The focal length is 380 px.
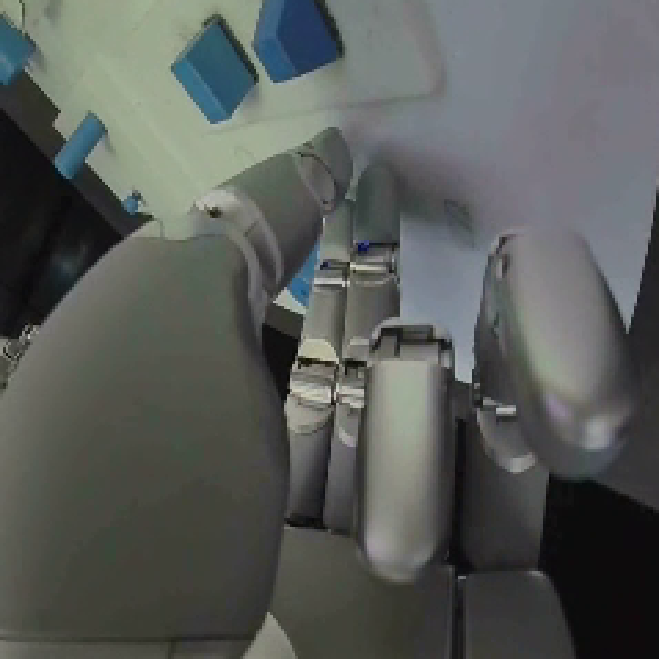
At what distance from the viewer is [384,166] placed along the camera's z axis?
0.120m

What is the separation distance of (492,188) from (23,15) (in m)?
0.207

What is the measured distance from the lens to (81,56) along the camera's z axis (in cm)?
15.6

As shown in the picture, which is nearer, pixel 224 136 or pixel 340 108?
pixel 340 108

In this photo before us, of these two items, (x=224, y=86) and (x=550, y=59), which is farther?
(x=224, y=86)

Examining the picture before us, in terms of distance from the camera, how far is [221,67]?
0.314 ft

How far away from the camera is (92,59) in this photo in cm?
15.3

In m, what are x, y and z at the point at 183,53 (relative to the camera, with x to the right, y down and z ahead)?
(-0.040, -0.064, 0.091)

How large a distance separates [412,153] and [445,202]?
0.059 ft

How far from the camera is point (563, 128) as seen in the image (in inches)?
2.98

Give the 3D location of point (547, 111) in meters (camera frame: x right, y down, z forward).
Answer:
(0.052, -0.039, 0.075)

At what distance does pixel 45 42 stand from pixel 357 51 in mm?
218

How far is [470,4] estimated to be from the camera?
0.066 m

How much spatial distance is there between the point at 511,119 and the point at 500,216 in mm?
30

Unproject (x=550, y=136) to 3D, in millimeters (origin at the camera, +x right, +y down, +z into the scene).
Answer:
(55, -36, 80)

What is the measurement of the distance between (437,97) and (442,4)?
22 millimetres

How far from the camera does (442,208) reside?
4.71 inches

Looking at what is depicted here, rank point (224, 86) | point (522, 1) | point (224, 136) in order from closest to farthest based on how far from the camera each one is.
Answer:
1. point (522, 1)
2. point (224, 86)
3. point (224, 136)

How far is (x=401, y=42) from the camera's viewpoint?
0.075 m

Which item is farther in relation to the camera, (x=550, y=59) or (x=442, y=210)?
(x=442, y=210)

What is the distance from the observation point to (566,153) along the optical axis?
0.080 metres

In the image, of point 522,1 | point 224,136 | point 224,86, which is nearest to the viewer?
point 522,1

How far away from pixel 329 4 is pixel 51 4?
16.6 cm
